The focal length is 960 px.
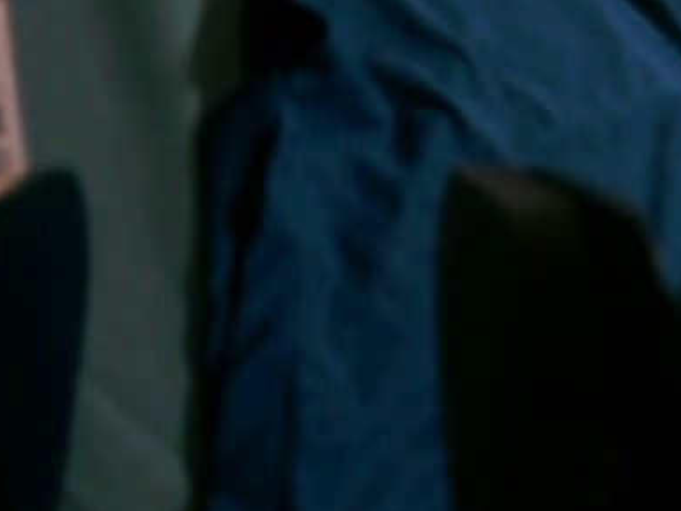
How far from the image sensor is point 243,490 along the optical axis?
0.278m

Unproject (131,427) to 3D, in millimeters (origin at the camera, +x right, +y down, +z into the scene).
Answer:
(-58, 48, 262)

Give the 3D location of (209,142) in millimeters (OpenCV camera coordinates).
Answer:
(-42, -35, 302)

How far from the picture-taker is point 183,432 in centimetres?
27.2

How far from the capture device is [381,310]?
330 millimetres

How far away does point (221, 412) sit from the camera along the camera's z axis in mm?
281

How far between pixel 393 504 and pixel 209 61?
156 mm

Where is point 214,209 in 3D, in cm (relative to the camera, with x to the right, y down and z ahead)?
(-4.0, -1.4, 29.8)

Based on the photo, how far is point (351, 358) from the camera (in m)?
0.317

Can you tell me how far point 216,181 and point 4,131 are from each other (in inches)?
3.03

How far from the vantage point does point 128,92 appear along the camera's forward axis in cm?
28.6

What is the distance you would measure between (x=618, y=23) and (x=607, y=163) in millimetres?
81

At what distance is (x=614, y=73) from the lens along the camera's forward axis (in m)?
0.472

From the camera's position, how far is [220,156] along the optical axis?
303mm

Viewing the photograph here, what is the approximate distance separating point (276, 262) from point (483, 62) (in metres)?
0.148

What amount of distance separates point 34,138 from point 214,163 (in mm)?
59

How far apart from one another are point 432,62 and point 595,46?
0.400ft

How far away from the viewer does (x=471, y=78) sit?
39.4 cm
